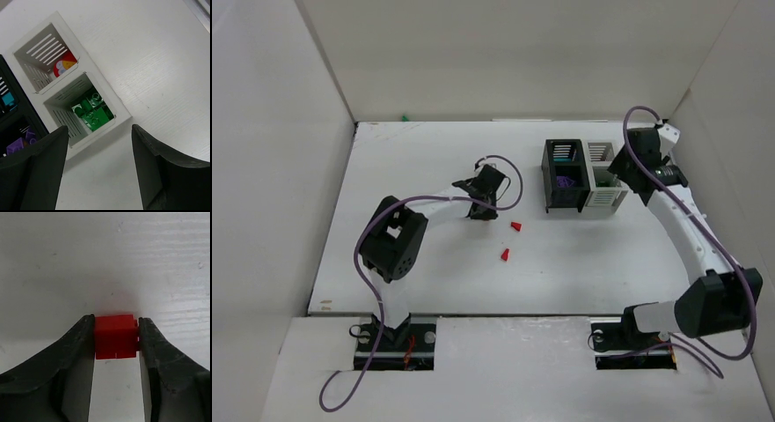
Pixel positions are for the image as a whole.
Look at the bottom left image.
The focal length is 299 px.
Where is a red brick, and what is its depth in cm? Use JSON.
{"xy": [115, 340], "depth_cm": 14.1}
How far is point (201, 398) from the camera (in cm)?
3.6
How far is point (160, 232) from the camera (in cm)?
14.3
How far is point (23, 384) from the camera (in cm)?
6.9
